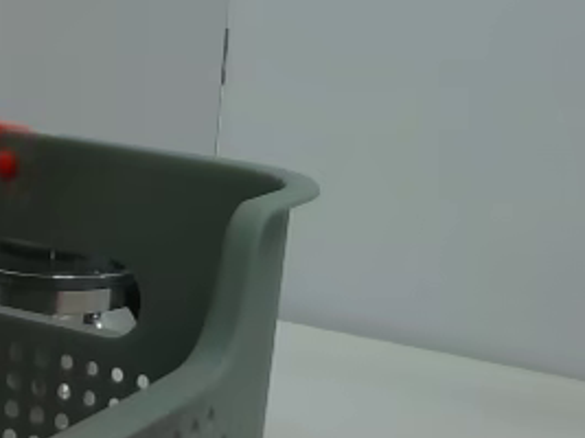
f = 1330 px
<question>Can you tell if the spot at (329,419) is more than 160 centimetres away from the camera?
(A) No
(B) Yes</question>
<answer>(A)</answer>
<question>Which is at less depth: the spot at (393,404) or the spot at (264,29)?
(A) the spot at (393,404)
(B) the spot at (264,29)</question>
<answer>(A)</answer>
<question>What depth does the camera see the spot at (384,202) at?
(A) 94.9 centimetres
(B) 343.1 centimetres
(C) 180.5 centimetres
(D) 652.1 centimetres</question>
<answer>(A)</answer>
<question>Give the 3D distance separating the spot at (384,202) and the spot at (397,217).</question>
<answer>1.4 centimetres</answer>
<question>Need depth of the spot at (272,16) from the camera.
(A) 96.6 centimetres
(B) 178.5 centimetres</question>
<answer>(A)</answer>
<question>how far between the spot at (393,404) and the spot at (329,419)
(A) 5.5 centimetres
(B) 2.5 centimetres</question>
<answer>(A)</answer>
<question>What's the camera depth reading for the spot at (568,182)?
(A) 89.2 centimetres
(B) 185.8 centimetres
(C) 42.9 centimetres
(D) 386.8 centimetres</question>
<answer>(A)</answer>
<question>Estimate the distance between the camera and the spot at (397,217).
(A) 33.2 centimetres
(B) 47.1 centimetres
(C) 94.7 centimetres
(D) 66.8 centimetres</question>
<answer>(C)</answer>
